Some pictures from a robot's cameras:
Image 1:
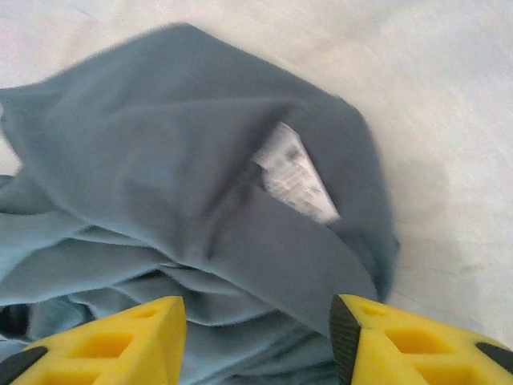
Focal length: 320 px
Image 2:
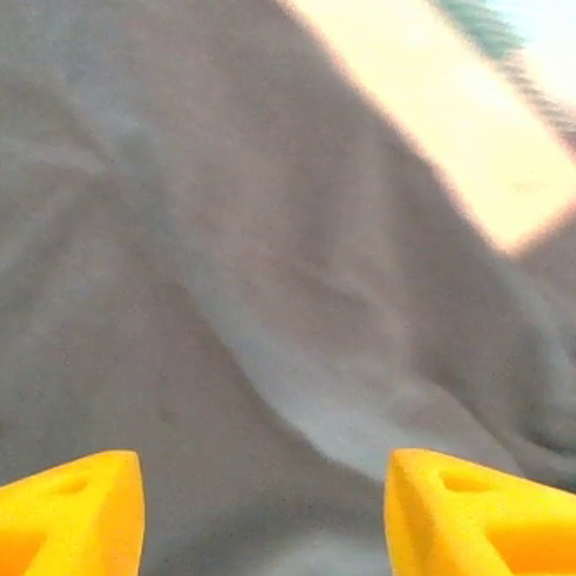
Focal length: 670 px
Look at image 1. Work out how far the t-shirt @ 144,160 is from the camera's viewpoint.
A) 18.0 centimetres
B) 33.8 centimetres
A

